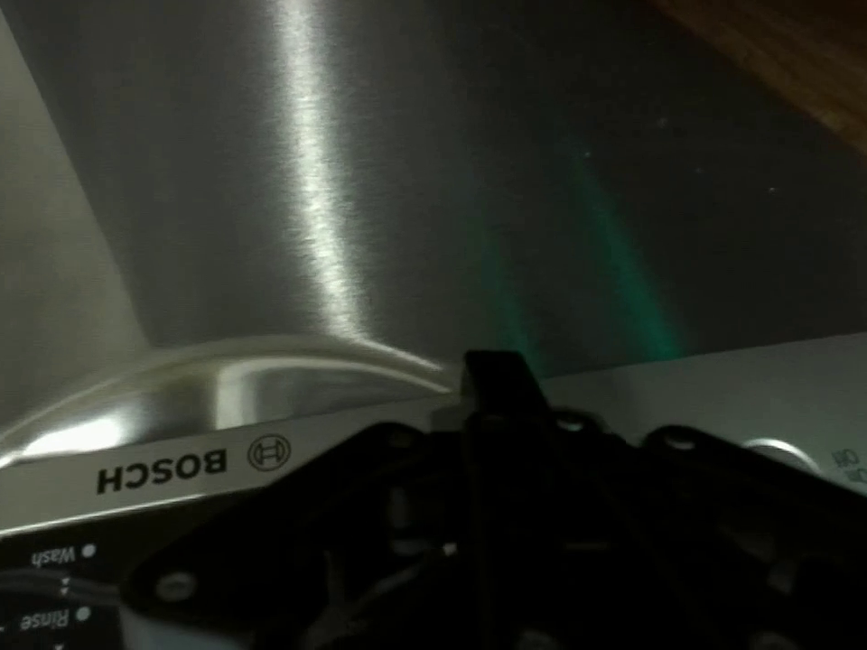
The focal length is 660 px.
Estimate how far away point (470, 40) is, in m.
0.416
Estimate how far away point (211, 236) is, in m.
0.279
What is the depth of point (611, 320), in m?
0.229
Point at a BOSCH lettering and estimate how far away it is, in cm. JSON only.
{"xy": [135, 475], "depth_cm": 17.6}
